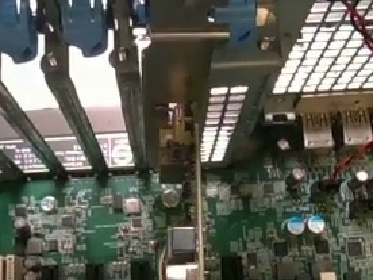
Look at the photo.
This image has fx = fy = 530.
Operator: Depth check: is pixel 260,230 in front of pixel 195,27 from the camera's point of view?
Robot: no
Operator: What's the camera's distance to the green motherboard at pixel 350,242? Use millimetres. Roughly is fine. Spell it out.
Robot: two hundred forty-eight millimetres
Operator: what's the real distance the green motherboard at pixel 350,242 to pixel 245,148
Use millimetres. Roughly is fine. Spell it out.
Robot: sixty-five millimetres
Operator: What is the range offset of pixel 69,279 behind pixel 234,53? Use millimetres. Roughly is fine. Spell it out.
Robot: eighty-three millimetres
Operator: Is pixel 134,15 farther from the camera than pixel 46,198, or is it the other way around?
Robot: pixel 46,198
